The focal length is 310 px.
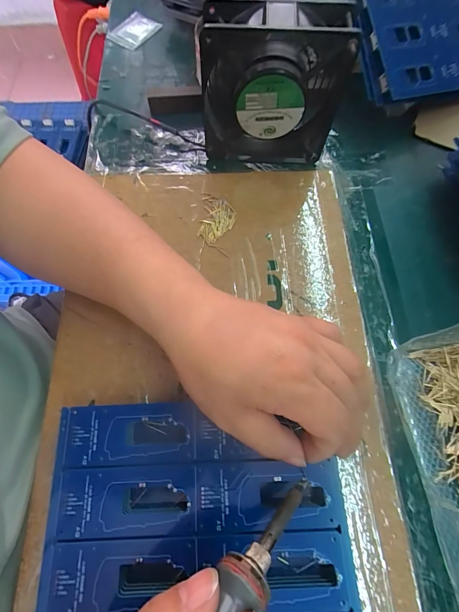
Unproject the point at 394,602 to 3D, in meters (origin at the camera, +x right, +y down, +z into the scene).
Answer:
(0.105, 0.188, 0.200)

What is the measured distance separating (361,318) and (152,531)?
22.1 cm

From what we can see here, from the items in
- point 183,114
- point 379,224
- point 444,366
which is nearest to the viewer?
point 444,366

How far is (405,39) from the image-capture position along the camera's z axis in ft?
0.98

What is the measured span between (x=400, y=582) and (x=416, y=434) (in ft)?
0.30

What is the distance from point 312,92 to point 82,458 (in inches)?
16.03

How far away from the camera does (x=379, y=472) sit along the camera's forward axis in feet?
0.74

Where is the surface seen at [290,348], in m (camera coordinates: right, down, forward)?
(0.033, 0.023, 0.167)

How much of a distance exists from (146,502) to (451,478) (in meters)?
0.21

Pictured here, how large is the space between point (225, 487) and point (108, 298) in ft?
0.51

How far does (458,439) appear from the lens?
0.768 feet

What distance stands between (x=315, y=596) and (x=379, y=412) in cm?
12.4

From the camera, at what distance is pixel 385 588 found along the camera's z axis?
203 millimetres

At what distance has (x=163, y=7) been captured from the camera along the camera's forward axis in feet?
1.26

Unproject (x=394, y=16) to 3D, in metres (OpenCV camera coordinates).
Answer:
(0.158, -0.279, 0.298)

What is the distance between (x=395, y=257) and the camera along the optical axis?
293 millimetres

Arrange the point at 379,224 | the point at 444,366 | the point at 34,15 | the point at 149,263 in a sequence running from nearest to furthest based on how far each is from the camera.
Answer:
the point at 149,263, the point at 444,366, the point at 379,224, the point at 34,15

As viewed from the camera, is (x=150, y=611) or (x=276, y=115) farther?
(x=276, y=115)

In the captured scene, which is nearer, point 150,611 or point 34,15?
point 150,611

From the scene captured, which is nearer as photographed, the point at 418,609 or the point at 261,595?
the point at 261,595

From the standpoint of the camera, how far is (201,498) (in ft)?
0.67

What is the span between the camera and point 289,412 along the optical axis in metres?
0.16

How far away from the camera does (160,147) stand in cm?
34.7
